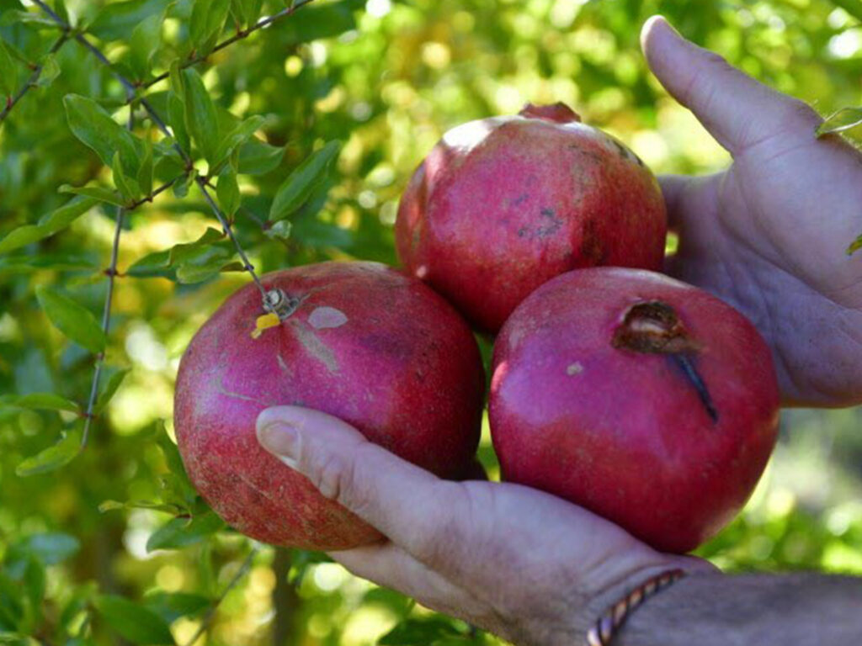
Question: What's the actual width across the ripe pomegranate at (334, 373)? Measure in millimeters. Format: JSON
Answer: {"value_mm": 97}

Question: Give me the depth of the green leaf at (201, 114). Measure in millimeters. Format: JSON
Answer: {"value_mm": 509}

Question: From the camera, how far is the ripe pomegranate at (334, 373)? Measure in millimeters. Format: JSON
Answer: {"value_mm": 506}

